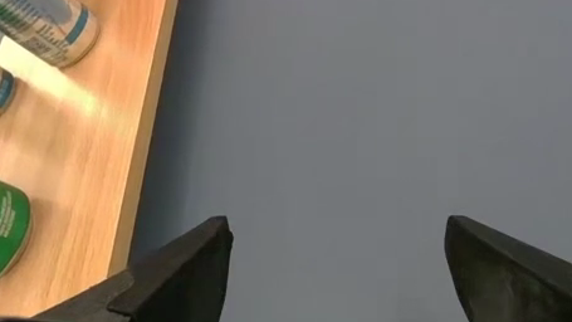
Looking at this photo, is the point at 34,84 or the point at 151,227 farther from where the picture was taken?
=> point at 34,84
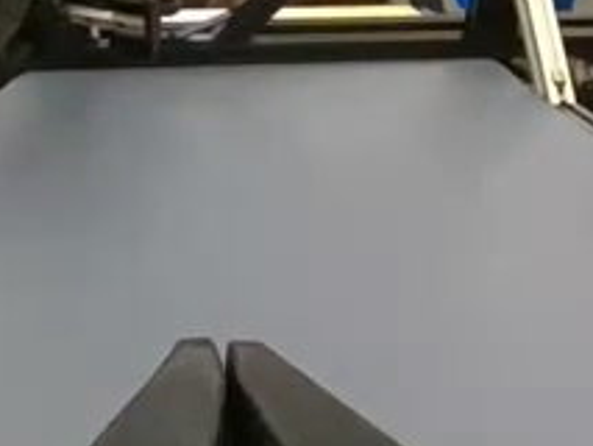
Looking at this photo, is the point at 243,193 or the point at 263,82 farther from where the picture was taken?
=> point at 263,82
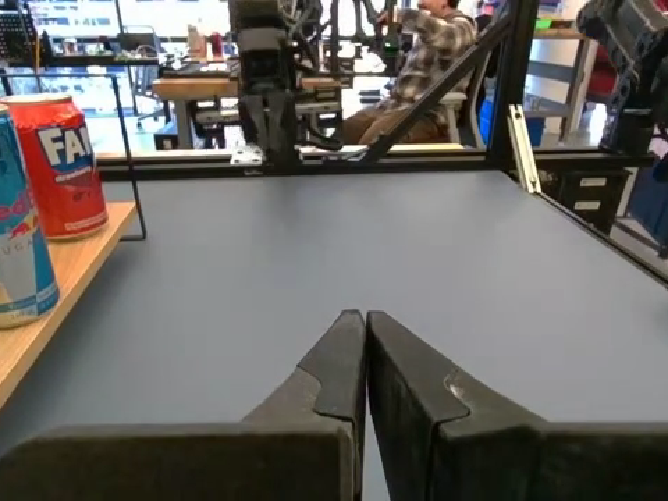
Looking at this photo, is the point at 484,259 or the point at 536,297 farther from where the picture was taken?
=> point at 484,259
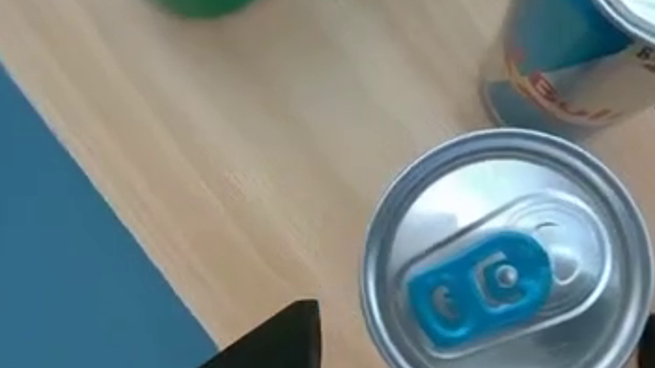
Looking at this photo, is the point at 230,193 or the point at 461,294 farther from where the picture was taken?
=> point at 230,193
